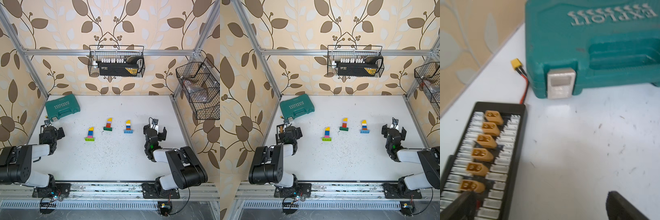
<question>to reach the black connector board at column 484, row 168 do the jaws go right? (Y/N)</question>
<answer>N.</answer>
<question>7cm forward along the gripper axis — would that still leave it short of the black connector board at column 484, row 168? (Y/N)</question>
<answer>N.</answer>
